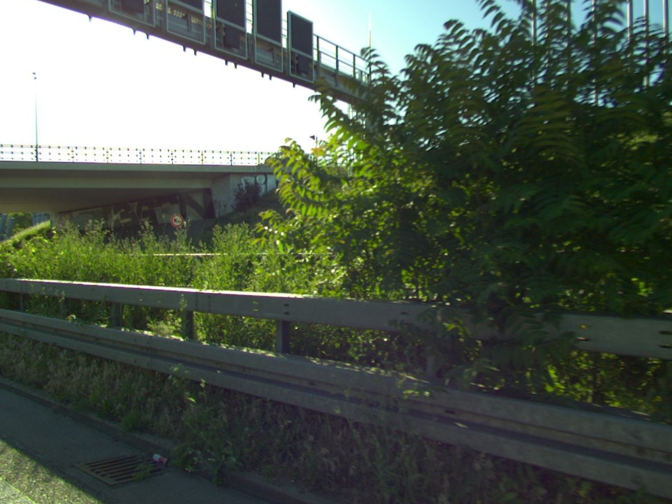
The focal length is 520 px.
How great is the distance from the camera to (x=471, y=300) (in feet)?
9.86

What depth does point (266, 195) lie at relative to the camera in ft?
127

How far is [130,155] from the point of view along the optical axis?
35.6m

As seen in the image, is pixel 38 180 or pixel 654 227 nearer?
pixel 654 227

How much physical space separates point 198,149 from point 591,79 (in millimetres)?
37717

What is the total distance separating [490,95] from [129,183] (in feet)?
128

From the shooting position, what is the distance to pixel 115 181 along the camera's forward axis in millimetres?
37568

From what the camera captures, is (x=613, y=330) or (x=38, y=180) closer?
(x=613, y=330)

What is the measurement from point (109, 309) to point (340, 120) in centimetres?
486

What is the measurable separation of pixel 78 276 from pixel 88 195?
40.7 meters

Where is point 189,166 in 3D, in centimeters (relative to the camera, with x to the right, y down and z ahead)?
(-1093, -615, 3743)

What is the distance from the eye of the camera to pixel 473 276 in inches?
129

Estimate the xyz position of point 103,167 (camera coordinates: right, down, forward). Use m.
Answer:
(-16.26, -5.76, 34.72)

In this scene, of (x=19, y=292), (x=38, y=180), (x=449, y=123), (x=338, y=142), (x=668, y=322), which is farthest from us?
(x=38, y=180)

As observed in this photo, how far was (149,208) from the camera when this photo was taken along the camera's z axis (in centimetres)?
4654

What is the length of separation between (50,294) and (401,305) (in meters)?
4.97

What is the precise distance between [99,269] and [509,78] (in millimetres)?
5835

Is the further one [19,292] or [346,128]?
[19,292]

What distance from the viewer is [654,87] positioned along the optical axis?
259cm

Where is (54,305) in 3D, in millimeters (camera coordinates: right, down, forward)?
(-3851, 705, 6744)

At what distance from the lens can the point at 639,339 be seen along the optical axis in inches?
98.4

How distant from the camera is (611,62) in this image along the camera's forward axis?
265 centimetres

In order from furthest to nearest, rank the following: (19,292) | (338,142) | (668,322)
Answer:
(19,292) > (338,142) > (668,322)
